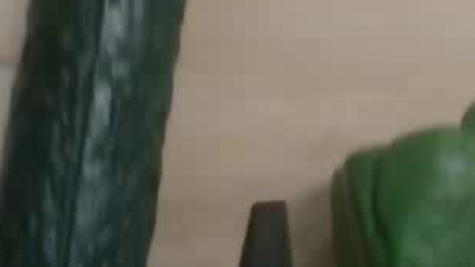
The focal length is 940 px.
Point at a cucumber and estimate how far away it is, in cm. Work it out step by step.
Pixel: (75, 203)
Endpoints: (18, 74), (171, 97)
Size in the image = √((171 - 18)² + (97 - 74)²) = 155 px
Real size ≈ 3.8 cm
Distance = focal length × real size / size in the image = 940 × 3.8 / 155 = 23.0 cm
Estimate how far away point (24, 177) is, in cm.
22.3
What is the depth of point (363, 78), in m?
0.281
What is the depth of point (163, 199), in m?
0.270
